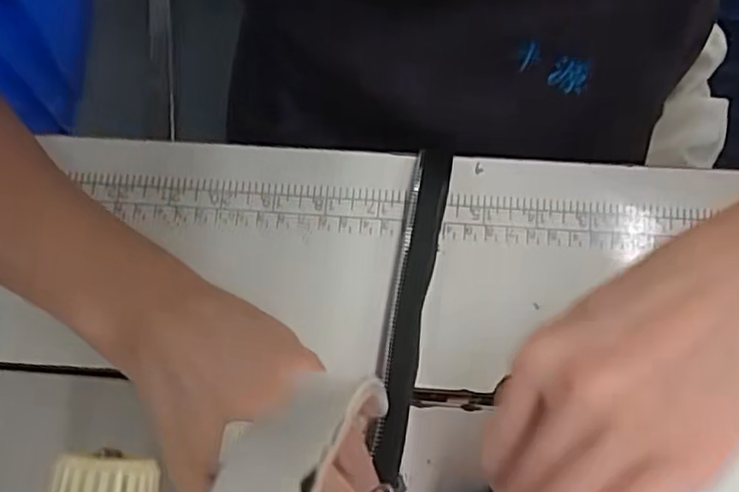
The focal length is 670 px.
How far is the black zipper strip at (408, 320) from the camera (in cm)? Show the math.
Edge pixels: (433, 150), (382, 482)
Actual span ≈ 15.2 cm
Span in pixels = sqrt((433 - 382)^2 + (482 - 150)^2) = 336 px
Depth = focal length * actual span / span in pixels = 670 * 15.2 / 336 = 30.3 cm
